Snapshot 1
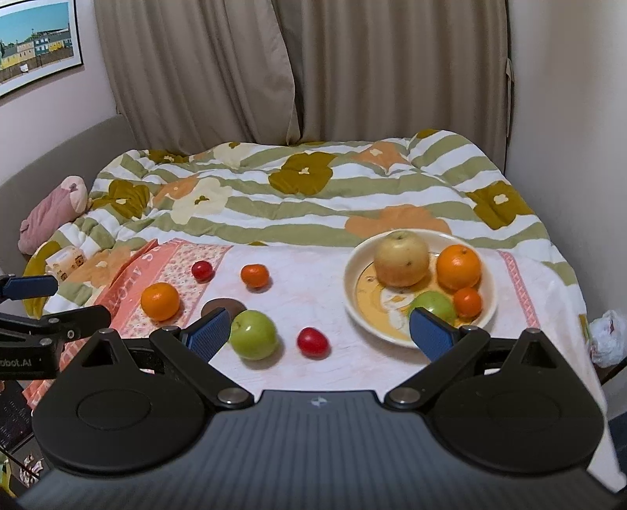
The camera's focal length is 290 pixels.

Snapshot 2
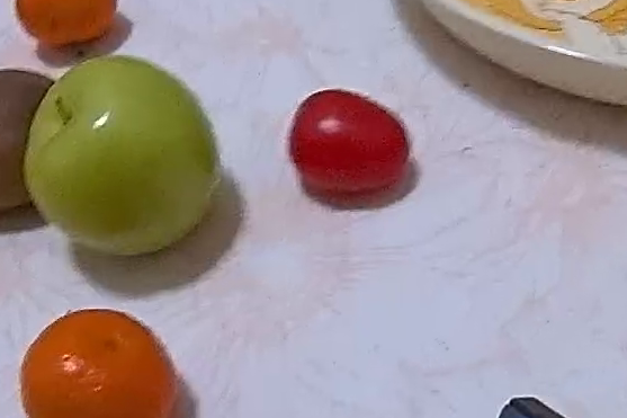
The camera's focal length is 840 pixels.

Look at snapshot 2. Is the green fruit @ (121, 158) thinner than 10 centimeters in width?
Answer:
Yes
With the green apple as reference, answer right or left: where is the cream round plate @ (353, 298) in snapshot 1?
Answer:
right
